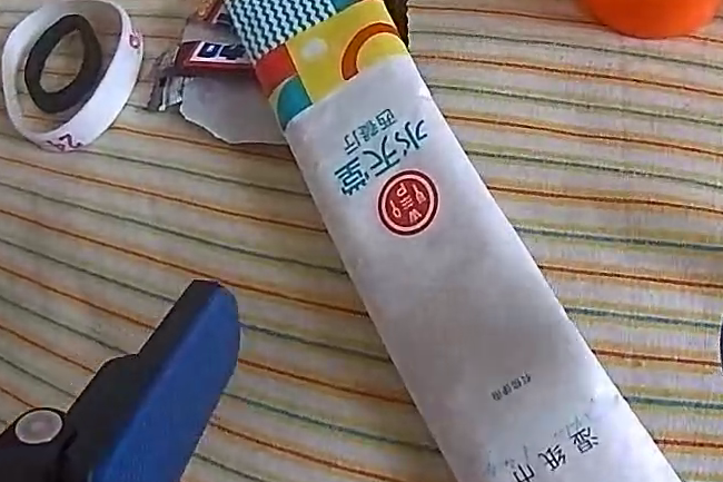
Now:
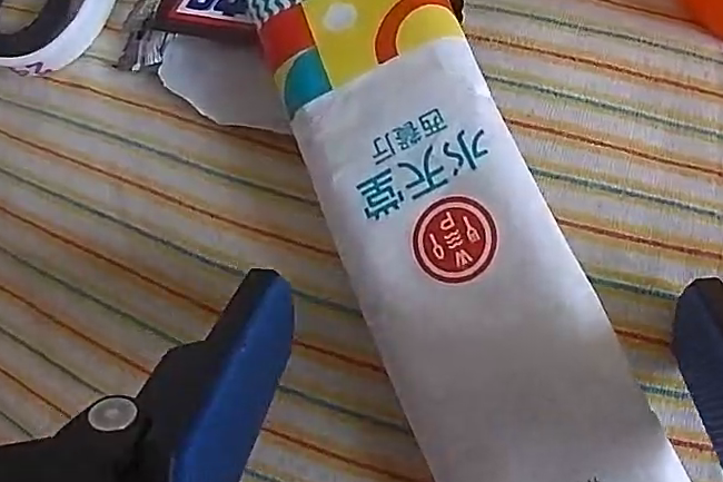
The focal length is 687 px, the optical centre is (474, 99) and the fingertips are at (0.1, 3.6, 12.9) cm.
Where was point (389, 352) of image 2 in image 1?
[367, 295]
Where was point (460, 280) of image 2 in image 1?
[414, 232]
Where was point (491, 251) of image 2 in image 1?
[434, 207]
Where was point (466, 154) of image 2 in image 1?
[411, 138]
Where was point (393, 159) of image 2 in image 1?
[359, 149]
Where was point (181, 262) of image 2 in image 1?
[206, 251]
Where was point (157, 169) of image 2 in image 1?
[182, 183]
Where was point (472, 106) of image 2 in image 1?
[414, 103]
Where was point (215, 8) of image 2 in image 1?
[220, 54]
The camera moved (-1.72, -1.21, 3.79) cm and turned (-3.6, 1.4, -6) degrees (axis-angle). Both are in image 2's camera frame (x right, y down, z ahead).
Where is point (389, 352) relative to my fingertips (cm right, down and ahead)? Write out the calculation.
Same point in image 1: (367, 295)
Lens distortion: small
With the camera's turn undone = (367, 295) rotated by (3.6, -1.4, 6) degrees = (334, 237)
Shift in y = 237 − 352 = -115 px
Pixels from centre = 237 − 99 = 138 px
Depth = (focal length × move down − pixels from centre × move ahead) / shift = (687 × (-1.21) − 138 × 3.79) / (-115) = (-831.27 − 523.02) / (-115) = -1354.29 / (-115) = 11.8 cm
Right of the camera ≈ -1.5 cm
Down from the camera ≈ 4.6 cm
Offset = (right, down, depth) − fingertips = (-1.5, 4.6, 11.8) − (0.1, 3.6, 12.9) = (-1.6, 1.0, -1.1) cm
Would closing now pinch that exact spot? yes
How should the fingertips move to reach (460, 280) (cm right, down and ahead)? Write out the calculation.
Same point in image 1: (414, 232)
Lens distortion: small
With the camera's turn undone = (414, 232) rotated by (3.6, -1.4, 6) degrees = (386, 180)
Shift in y = 180 − 280 = -100 px
Pixels from centre = 180 − 99 = 81 px
Depth = (focal length × move down − pixels from centre × move ahead) / shift = (687 × (-1.21) − 81 × 3.79) / (-100) = (-831.27 − 306.99) / (-100) = -1138.26 / (-100) = 11.4 cm
Right of the camera = (x − centre x) × depth / focal length = (460 − 474) × 11.4 / 687 = -0.2 cm
Down from the camera = (y − centre y) × depth / focal length = (280 − 99) × 11.4 / 687 = 3.0 cm
Offset = (right, down, depth) − fingertips = (-0.2, 3.0, 11.4) − (0.1, 3.6, 12.9) = (-0.3, -0.6, -1.5) cm
Would closing now pinch that exact spot? yes
